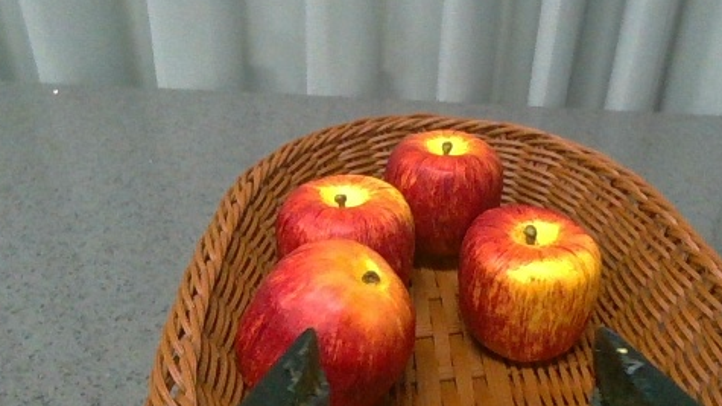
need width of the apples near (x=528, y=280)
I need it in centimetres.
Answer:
6.4 cm
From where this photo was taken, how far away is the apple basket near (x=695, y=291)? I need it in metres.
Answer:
0.281 m
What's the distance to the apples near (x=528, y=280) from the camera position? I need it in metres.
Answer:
0.270 m
